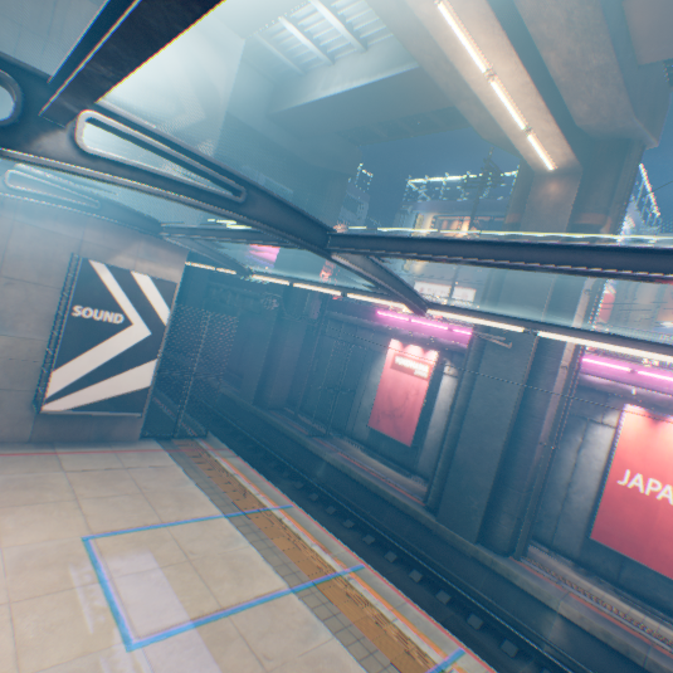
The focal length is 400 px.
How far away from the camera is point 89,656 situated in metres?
6.01

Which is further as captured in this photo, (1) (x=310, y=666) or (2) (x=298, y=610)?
(2) (x=298, y=610)

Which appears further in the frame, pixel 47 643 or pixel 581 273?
pixel 47 643

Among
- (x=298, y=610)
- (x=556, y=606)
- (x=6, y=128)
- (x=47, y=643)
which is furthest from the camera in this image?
(x=556, y=606)

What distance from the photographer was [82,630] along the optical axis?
6381mm

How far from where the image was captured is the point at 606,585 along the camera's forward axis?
12314mm

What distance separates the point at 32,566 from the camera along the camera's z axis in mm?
7388

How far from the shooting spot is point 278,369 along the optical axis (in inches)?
893

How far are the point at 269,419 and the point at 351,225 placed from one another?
32502 mm

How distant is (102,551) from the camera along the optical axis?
821 cm

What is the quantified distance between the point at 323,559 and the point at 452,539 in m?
5.59

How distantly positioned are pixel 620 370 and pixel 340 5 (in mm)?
15142

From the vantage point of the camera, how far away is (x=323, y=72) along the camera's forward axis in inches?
622

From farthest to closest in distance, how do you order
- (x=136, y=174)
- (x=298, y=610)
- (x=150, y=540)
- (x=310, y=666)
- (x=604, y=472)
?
(x=604, y=472)
(x=150, y=540)
(x=298, y=610)
(x=310, y=666)
(x=136, y=174)

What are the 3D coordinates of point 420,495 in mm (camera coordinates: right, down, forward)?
(3396, 6331, 15950)

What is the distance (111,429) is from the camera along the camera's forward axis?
13287 millimetres

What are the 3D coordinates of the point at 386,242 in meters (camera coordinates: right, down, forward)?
(0.70, -1.29, 5.51)

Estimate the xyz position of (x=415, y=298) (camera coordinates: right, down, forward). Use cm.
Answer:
(164, -77, 820)

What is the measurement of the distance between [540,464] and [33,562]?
13059 mm

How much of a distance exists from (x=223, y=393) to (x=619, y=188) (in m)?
22.1

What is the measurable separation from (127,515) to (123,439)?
4592 millimetres

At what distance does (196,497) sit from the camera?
11236 mm
